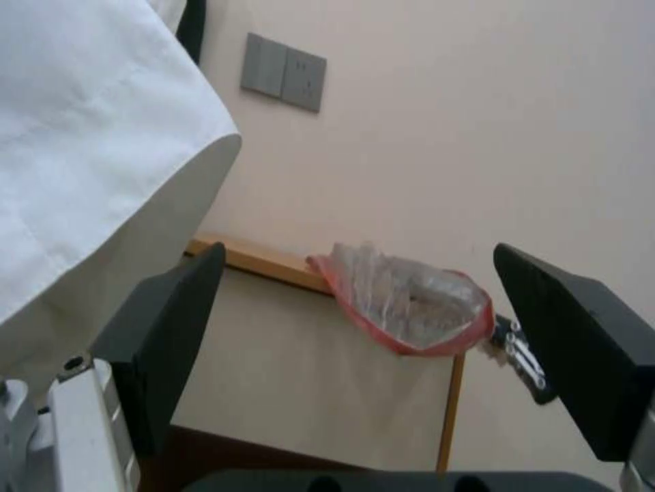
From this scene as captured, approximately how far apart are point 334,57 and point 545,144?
51.4cm

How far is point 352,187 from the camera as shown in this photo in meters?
0.737

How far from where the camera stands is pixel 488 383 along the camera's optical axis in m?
0.761

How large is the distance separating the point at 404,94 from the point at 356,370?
0.523m

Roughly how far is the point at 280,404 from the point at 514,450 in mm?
653

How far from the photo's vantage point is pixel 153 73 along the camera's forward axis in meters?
0.132

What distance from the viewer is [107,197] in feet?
0.376

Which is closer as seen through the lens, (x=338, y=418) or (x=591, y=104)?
(x=338, y=418)

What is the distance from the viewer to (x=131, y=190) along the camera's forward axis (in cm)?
11.9

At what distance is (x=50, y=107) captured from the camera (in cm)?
11.3

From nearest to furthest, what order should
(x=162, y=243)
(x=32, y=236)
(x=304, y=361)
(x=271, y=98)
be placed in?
(x=32, y=236) → (x=162, y=243) → (x=304, y=361) → (x=271, y=98)

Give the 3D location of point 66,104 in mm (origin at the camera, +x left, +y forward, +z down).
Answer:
(92, 116, -37)

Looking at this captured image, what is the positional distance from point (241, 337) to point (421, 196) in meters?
0.504

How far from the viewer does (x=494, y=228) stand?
76.2 cm

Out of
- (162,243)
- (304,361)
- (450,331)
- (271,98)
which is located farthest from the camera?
(271,98)

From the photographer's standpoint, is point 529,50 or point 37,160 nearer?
point 37,160

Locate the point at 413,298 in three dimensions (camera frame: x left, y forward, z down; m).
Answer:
(-0.093, 0.361, 0.042)

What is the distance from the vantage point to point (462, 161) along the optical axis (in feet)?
2.483

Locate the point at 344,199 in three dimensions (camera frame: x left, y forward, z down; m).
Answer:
(-0.039, 0.736, -0.077)

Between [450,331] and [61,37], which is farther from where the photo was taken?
[450,331]

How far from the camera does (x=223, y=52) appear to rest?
0.714 metres

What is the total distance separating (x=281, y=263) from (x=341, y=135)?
1.367ft

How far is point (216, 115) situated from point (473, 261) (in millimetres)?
728
